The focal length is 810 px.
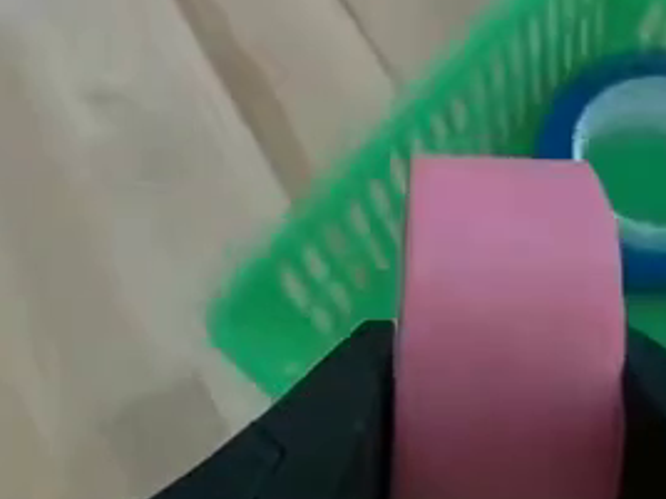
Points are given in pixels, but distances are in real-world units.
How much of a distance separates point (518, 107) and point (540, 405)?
0.427 feet

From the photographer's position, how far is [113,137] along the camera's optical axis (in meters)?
0.25

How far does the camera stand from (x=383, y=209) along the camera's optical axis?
0.598ft

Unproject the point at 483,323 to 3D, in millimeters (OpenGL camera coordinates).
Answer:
(16, -8, -87)

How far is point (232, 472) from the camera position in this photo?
0.228ft

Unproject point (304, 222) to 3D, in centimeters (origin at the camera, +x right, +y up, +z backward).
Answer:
(-0.5, 0.6, -16.9)

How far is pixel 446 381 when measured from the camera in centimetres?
8.6

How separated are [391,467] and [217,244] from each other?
151 mm

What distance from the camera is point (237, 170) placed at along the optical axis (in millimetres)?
237

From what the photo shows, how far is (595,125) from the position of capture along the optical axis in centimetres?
20.3

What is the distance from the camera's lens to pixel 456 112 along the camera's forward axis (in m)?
0.18

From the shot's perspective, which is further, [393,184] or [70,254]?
[70,254]

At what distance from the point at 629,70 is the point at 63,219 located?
0.528ft

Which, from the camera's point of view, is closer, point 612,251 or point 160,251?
point 612,251

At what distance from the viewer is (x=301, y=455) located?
72mm

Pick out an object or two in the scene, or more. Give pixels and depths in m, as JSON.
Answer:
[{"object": "pink tape roll", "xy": [503, 400], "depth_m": 0.085}, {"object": "blue tape roll", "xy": [654, 167], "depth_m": 0.206}]

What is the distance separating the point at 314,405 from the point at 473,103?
120mm

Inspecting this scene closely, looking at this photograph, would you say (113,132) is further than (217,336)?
Yes
